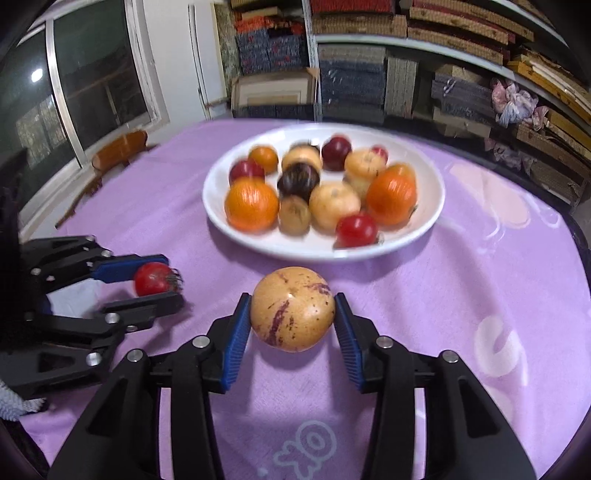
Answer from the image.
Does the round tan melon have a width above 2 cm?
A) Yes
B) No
A
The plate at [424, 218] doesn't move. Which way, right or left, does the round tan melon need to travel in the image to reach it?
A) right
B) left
A
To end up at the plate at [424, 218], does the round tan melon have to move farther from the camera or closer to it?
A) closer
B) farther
B
